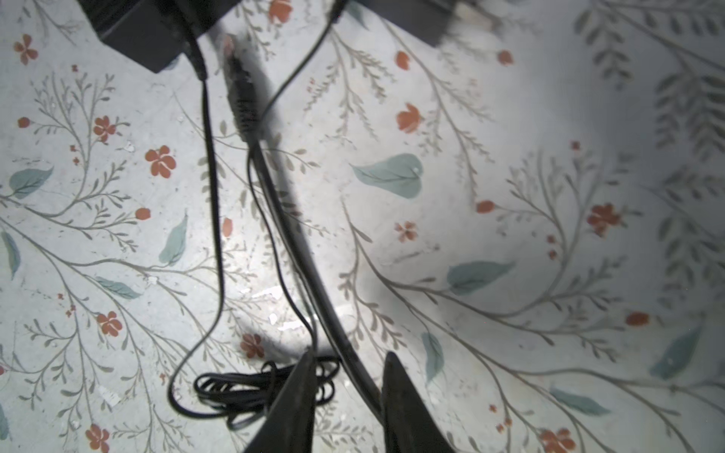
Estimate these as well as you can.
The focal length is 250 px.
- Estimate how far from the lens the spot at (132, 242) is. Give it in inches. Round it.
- ~6 in
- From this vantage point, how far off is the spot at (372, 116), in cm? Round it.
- ~12 cm
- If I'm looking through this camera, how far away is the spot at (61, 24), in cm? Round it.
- ~13 cm
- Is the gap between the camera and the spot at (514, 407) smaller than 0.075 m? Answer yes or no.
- no
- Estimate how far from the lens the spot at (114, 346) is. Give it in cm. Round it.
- ~15 cm
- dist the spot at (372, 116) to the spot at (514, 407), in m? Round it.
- ~0.15 m
